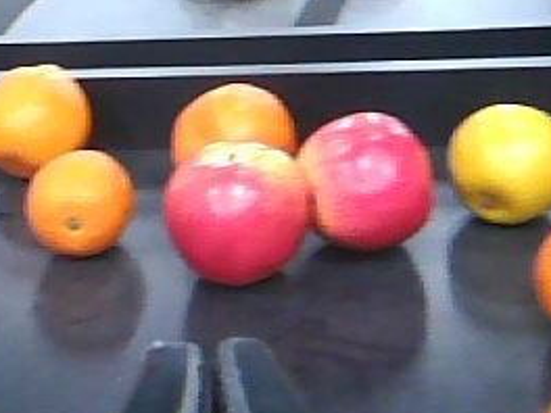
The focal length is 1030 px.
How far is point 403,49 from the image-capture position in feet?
3.181

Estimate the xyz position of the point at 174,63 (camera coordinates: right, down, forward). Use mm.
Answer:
(-98, -139, 992)

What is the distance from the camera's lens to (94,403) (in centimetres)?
58.1

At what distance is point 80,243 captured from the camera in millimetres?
716

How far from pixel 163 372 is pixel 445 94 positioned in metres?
0.786

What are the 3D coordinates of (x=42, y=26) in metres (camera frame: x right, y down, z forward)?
(-0.296, -0.230, 1.289)

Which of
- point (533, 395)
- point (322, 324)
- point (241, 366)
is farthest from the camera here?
point (322, 324)

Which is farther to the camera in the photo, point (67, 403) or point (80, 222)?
point (80, 222)

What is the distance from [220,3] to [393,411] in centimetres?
87.1

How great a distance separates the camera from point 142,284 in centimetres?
69.8

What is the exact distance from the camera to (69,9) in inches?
53.28

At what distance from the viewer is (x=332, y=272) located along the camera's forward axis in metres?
0.705

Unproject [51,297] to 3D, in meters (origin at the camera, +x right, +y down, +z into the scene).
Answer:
(-0.151, 0.061, 0.689)

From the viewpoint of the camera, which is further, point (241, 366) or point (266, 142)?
point (266, 142)

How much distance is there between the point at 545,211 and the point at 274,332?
0.746 feet

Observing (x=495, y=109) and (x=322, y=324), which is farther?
(x=495, y=109)

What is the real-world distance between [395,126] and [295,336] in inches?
6.46

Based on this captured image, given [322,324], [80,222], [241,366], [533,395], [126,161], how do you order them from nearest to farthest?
[241,366] < [533,395] < [322,324] < [80,222] < [126,161]

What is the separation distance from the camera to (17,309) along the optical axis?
0.677 m

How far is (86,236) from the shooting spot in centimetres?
71.3

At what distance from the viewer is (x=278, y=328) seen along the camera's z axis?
2.110 feet

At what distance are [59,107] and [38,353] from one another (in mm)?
268

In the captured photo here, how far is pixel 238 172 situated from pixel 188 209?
0.131ft
